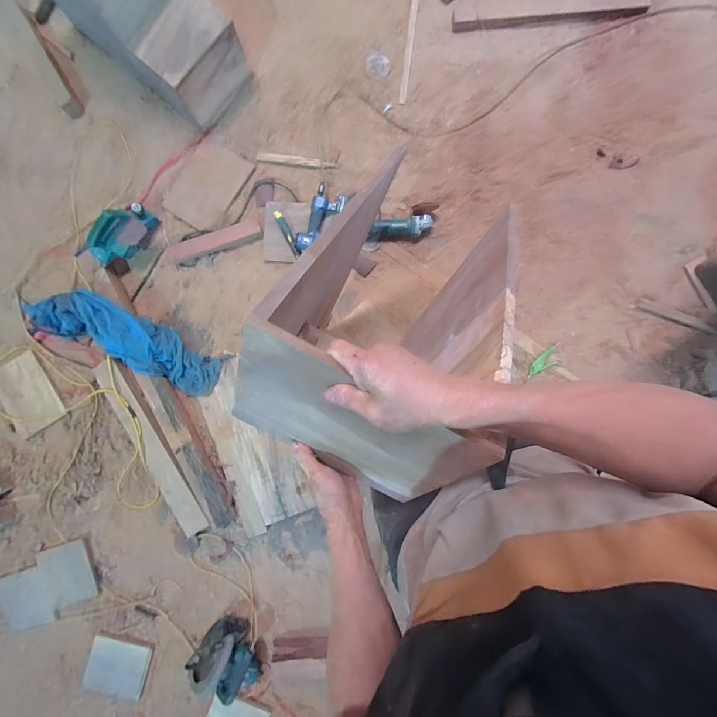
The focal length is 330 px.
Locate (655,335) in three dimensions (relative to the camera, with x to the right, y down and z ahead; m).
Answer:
(1.130, -0.088, 1.240)

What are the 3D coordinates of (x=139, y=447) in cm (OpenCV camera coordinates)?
(-82.8, 33.5, 122.9)

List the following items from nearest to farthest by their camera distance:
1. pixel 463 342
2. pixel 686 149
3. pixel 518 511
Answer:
pixel 518 511
pixel 463 342
pixel 686 149

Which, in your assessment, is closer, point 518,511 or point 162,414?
point 518,511

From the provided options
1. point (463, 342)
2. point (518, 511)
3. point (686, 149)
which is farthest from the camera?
point (686, 149)

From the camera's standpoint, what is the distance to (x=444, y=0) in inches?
46.39

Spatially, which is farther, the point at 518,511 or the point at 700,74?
the point at 700,74

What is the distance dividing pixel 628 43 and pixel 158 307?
6.637 feet

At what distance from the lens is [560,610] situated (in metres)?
0.194

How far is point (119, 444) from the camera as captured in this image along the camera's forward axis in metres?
1.267

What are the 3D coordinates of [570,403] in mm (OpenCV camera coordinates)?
(175, 38, 269)

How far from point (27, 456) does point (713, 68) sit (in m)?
3.026

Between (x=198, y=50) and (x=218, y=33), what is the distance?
8.3 cm

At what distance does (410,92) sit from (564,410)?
56.22 inches

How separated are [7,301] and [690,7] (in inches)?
111.85

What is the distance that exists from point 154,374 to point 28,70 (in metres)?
1.161

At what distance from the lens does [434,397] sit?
0.293 meters

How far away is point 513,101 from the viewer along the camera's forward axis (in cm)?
119.2

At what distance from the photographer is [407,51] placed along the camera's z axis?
1.214 meters

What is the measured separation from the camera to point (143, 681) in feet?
4.072

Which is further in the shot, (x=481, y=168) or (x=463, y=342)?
(x=481, y=168)

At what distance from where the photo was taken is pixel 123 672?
1.248m

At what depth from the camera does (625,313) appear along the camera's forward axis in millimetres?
1231
